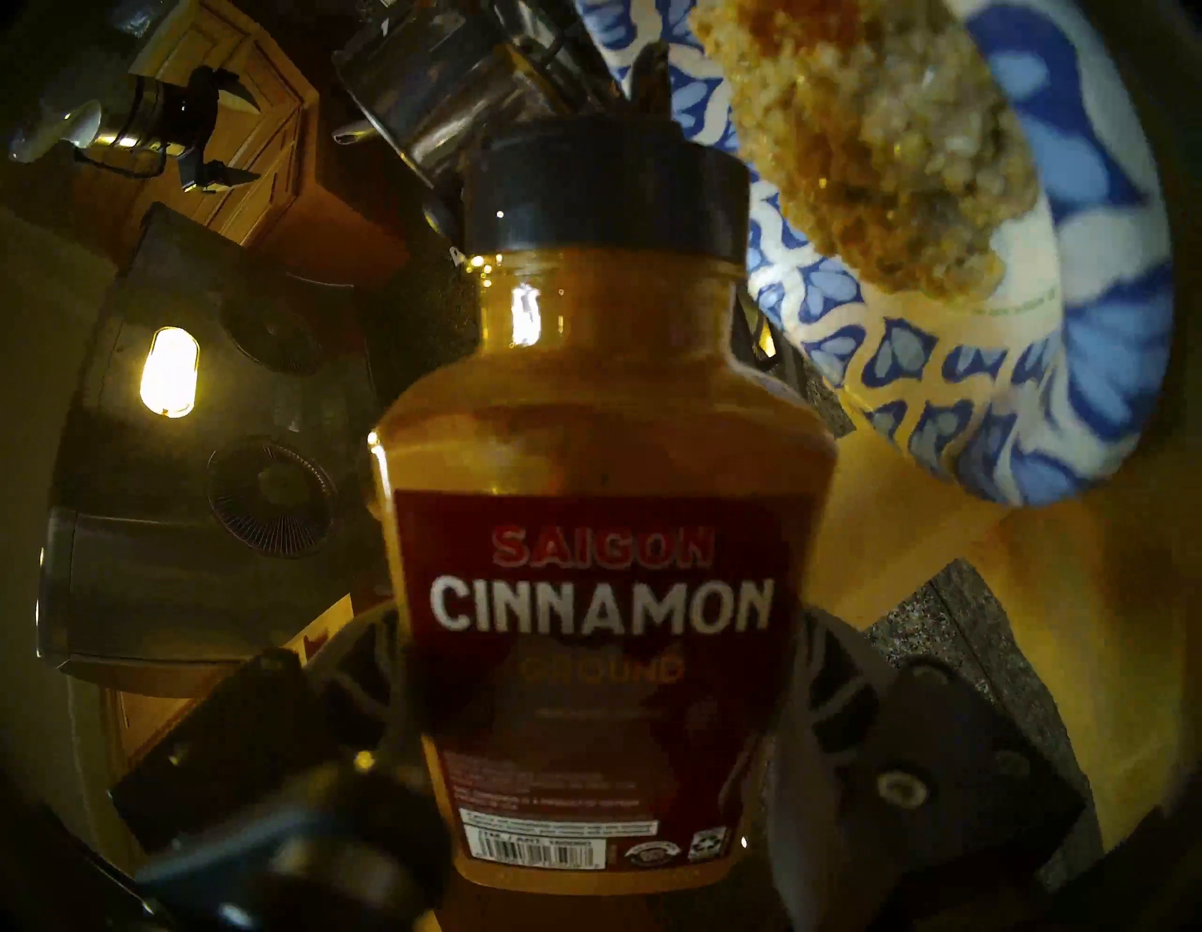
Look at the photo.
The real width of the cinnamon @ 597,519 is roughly 7.5 centimetres.
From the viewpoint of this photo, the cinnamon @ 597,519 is 6.8 centimetres away.
